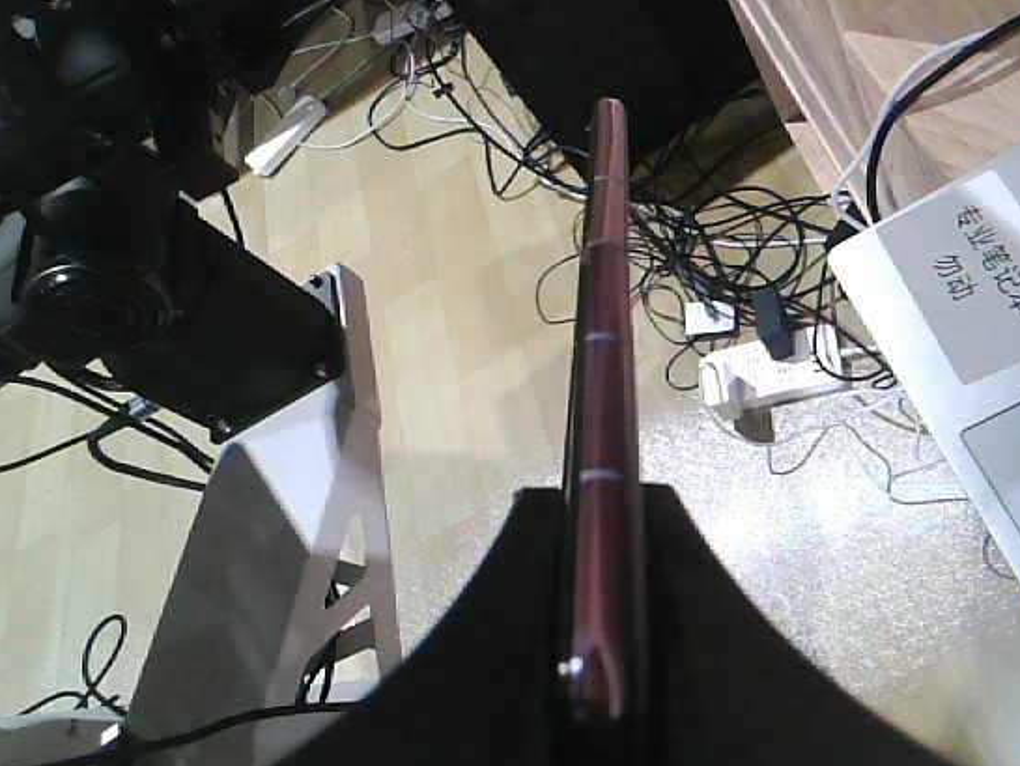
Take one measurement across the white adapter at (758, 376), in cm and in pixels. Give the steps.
Actual size ≈ 19.4 cm
Endpoints: (701, 392), (840, 354)
Apparent size = √((840 − 701)² + (392 − 354)²) = 144 px
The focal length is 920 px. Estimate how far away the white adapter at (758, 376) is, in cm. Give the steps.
Depth = focal length × actual size ÷ apparent size = 920 × 19.4 ÷ 144 = 123.9 cm
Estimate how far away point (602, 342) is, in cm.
13.0
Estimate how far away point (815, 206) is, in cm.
137.3
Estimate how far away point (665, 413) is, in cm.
131.2
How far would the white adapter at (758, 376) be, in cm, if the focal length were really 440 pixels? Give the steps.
Depth = focal length × actual size ÷ apparent size = 440 × 19.4 ÷ 144 = 59.3 cm
